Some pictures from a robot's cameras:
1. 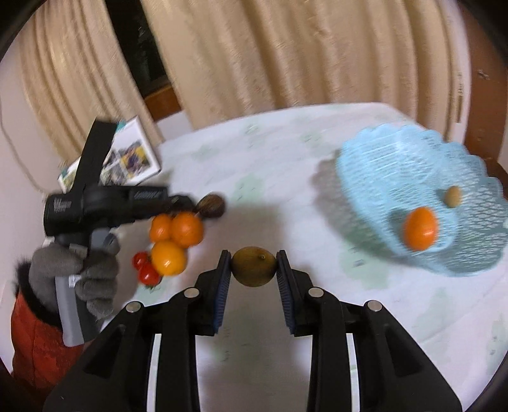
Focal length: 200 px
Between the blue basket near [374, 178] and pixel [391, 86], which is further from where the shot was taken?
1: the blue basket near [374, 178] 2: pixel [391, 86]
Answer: 2
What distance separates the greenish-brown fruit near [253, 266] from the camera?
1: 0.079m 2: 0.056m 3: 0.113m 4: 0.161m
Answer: 3
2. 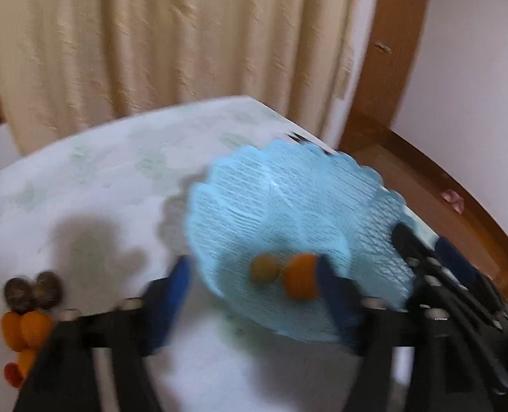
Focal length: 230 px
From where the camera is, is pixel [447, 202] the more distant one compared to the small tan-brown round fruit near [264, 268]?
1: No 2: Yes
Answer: 2
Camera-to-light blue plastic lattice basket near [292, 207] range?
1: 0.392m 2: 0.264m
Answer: 2
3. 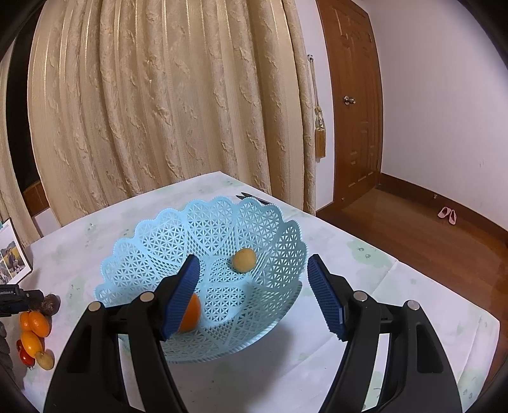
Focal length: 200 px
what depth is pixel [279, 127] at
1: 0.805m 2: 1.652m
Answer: 1
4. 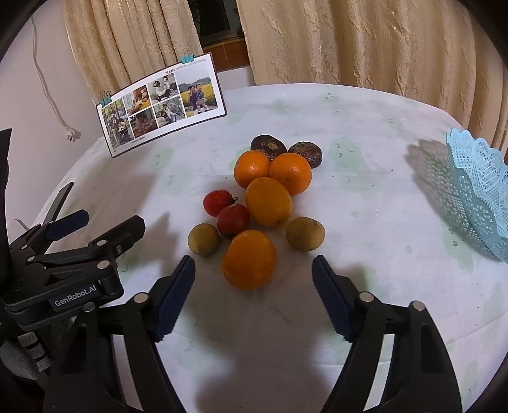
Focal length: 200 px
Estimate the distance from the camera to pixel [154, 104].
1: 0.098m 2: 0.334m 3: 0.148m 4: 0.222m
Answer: 2
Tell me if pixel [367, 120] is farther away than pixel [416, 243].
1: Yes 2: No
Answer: 1
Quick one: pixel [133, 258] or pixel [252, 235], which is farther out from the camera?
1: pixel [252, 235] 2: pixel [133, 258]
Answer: 2
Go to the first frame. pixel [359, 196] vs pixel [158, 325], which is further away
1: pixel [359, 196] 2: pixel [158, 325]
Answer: 1
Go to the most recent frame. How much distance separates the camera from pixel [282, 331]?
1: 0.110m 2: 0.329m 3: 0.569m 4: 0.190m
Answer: 1
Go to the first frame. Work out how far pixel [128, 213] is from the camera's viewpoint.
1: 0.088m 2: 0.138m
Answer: 2
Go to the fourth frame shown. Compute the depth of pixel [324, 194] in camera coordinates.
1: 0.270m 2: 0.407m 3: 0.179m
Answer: 3
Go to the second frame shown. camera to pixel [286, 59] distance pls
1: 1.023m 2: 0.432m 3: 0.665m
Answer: 3
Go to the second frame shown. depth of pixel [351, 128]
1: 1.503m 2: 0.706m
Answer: 1
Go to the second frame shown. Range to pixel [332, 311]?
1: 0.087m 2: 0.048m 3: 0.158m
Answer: 1
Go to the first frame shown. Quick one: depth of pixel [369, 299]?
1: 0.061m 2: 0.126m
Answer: 2
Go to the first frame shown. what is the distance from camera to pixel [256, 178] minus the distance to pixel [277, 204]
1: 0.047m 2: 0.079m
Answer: 1
